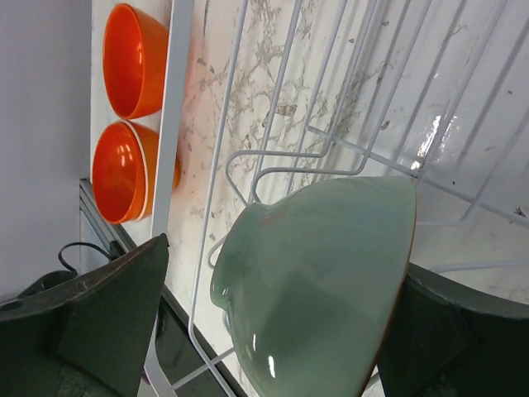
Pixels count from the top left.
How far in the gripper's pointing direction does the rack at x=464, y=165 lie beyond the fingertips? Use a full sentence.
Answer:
Along the gripper's pointing direction, the rack lies ahead of the fingertips by 0.042 metres.
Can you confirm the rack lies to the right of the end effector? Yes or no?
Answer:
yes
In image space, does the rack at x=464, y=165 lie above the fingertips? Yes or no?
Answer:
Yes.
